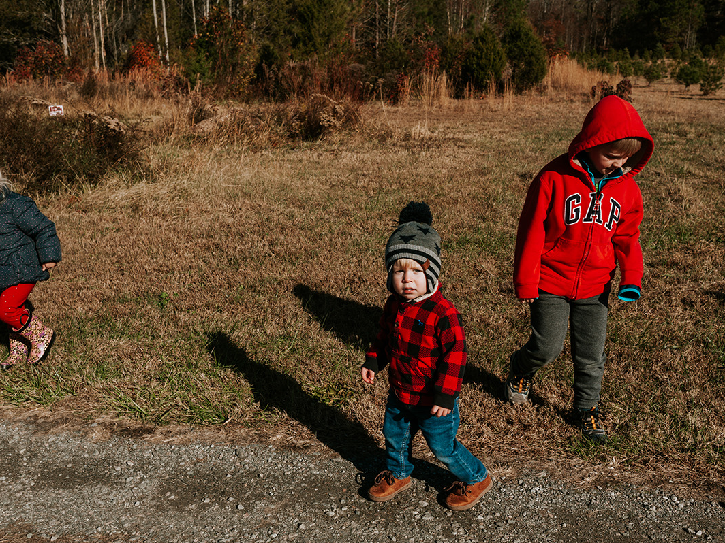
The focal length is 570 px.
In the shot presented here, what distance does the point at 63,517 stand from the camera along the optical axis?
257 centimetres

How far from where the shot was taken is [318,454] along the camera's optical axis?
9.91 ft

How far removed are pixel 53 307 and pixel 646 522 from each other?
4.42 meters

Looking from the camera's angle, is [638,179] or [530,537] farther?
[638,179]

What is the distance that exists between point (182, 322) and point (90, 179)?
462cm

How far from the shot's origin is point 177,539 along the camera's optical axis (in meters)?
2.43

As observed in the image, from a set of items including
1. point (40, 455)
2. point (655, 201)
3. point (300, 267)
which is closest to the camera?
point (40, 455)

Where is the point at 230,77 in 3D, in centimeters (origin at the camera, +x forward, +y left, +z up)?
(1528, 350, 515)

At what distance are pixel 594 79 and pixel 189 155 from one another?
16.0 metres

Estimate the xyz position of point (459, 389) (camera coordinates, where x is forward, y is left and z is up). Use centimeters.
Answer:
(223, -38, -46)

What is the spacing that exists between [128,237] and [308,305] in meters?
2.72

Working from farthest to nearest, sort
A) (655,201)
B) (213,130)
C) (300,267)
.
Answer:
(213,130)
(655,201)
(300,267)

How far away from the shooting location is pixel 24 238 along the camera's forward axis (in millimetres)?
3699

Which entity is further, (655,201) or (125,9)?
(125,9)

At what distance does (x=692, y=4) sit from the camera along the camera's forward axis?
37.3 meters

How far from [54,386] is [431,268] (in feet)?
8.84

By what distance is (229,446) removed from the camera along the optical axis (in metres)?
3.10

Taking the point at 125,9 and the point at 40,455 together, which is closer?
the point at 40,455

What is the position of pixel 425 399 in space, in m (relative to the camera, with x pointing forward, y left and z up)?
(2.36, -0.26, -0.53)

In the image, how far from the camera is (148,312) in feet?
15.0

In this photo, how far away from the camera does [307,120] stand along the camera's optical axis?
11121 mm

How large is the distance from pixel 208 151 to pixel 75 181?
7.87ft

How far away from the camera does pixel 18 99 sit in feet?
32.2
